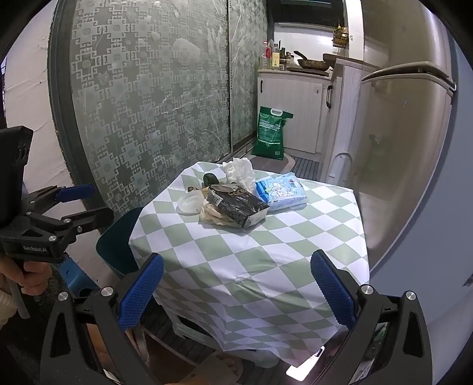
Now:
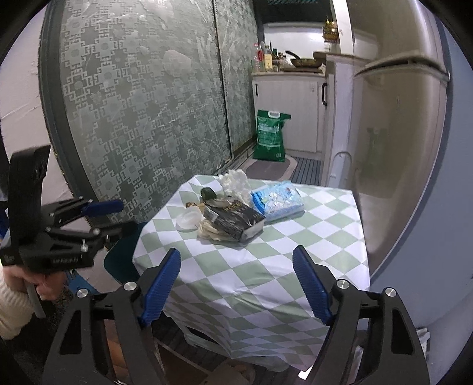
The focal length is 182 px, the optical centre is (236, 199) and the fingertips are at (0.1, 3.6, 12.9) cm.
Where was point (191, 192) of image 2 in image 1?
[194, 177]
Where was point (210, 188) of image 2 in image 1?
[213, 175]
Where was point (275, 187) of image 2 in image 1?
[279, 178]
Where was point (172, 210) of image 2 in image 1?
[174, 193]
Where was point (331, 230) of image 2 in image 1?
[333, 224]
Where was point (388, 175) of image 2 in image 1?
[388, 179]
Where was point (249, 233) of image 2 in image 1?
[252, 220]
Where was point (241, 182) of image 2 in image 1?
[245, 170]
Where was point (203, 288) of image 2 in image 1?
[203, 273]
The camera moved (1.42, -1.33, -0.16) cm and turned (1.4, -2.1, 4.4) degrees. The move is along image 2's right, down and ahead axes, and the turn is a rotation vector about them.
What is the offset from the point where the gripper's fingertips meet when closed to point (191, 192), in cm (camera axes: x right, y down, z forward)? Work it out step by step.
Same point in image 1: (194, 177)
Lens distortion: small
With the camera's turn undone = (194, 177) rotated by (-1.4, 2.1, -4.4) degrees = (200, 185)
Shift in x = 200 - 191 = 9 px, too small to triangulate
Estimated depth: about 31.9 cm
Right of the camera = (x - centre x) * depth / focal length = (191 - 236) * 31.9 / 182 = -7.9 cm
Down from the camera = (y - centre y) * depth / focal length = (192 - 199) * 31.9 / 182 = -1.2 cm
From the fingertips = (right, down, depth) - fingertips = (-7.9, -1.2, 31.9) - (0.1, 3.6, 12.9) = (-8.0, -4.8, 19.0) cm
Between the fingers? no
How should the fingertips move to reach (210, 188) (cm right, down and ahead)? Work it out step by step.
Same point in image 1: (213, 175)
Lens distortion: small
With the camera's turn undone = (213, 175) rotated by (-1.4, 2.1, -4.4) degrees = (218, 181)
Shift in x = 218 - 210 = 8 px, too small to triangulate
Estimated depth: about 31.6 cm
Right of the camera = (x - centre x) * depth / focal length = (210 - 236) * 31.6 / 182 = -4.5 cm
Down from the camera = (y - centre y) * depth / focal length = (188 - 199) * 31.6 / 182 = -1.9 cm
From the fingertips = (right, down, depth) - fingertips = (-4.5, -1.9, 31.6) - (0.1, 3.6, 12.9) = (-4.6, -5.5, 18.7) cm
Between the fingers? no
